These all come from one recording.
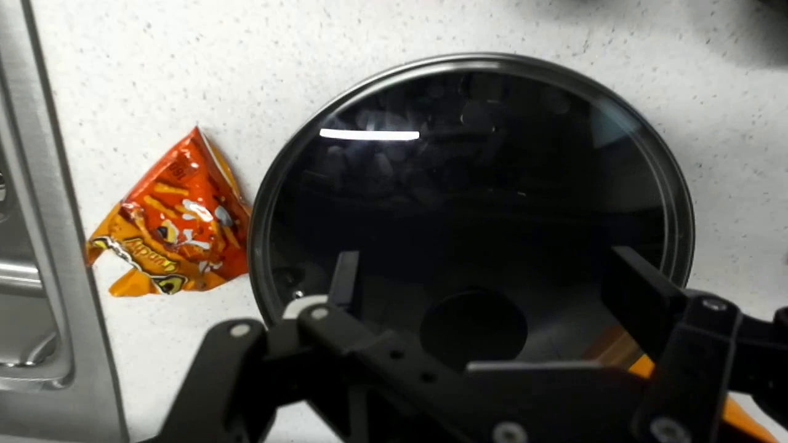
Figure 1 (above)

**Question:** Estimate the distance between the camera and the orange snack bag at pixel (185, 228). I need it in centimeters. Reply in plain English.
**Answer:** Somewhere near 29.9 cm.

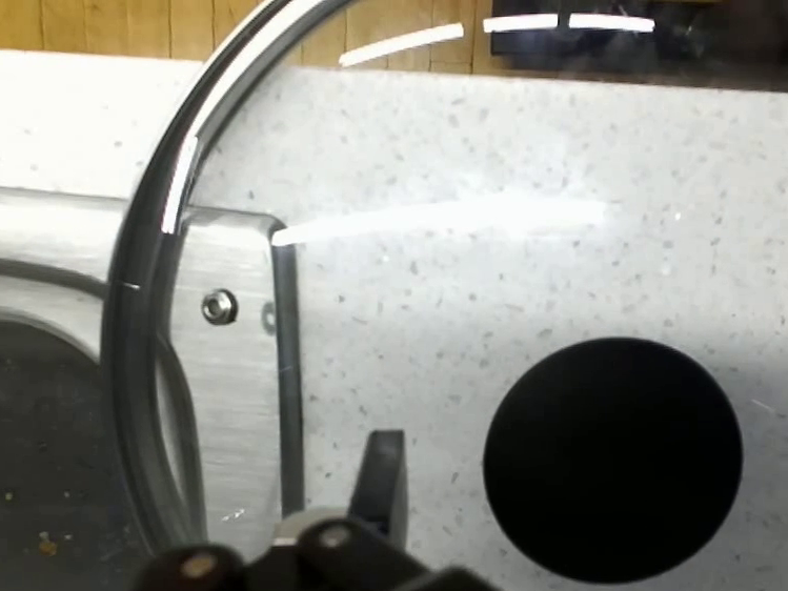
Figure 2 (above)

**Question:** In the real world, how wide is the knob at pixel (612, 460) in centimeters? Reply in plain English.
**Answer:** 5.7 cm or so.

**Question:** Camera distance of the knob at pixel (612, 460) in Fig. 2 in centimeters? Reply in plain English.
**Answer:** Depth: 16.8 cm.

